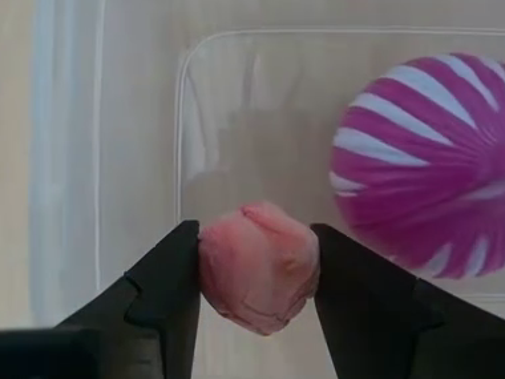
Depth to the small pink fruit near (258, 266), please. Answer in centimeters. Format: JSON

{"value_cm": 8.8}

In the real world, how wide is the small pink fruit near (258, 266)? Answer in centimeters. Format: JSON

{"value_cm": 2.7}

